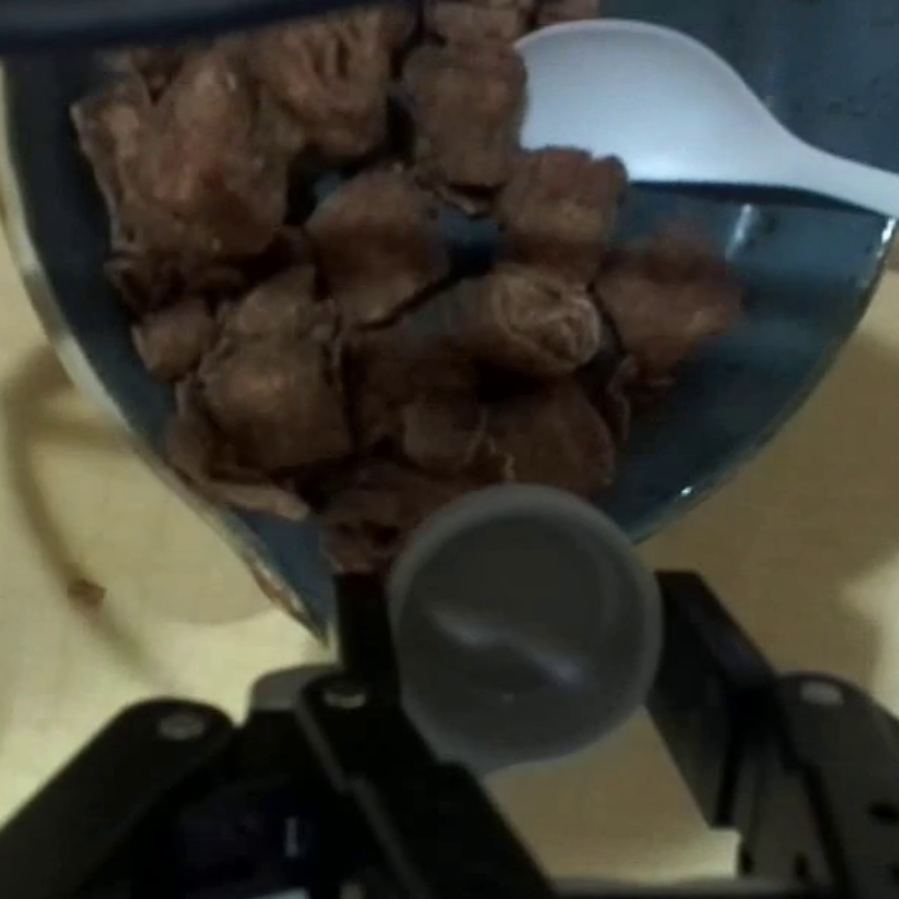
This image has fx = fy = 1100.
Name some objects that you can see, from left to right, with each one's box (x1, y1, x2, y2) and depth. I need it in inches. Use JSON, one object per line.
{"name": "brown dried food chunk", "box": [69, 79, 154, 247], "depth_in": 7.4}
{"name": "brown dried food chunk", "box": [124, 49, 289, 260], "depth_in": 7.1}
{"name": "brown dried food chunk", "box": [132, 296, 217, 381], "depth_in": 7.8}
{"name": "brown dried food chunk", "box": [165, 381, 310, 521], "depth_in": 7.8}
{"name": "brown dried food chunk", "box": [197, 338, 353, 473], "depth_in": 7.8}
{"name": "brown dried food chunk", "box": [221, 265, 335, 343], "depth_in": 8.0}
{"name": "brown dried food chunk", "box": [242, 6, 411, 159], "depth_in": 6.7}
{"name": "brown dried food chunk", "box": [305, 168, 450, 326], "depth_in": 8.1}
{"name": "brown dried food chunk", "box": [320, 459, 477, 573], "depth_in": 8.0}
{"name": "brown dried food chunk", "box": [344, 308, 476, 450], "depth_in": 8.6}
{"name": "brown dried food chunk", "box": [402, 43, 527, 188], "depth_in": 8.0}
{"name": "brown dried food chunk", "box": [455, 265, 603, 378], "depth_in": 8.3}
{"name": "brown dried food chunk", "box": [488, 378, 615, 497], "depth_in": 8.8}
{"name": "brown dried food chunk", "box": [497, 148, 628, 284], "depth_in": 8.5}
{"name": "brown dried food chunk", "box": [594, 236, 742, 378], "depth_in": 9.0}

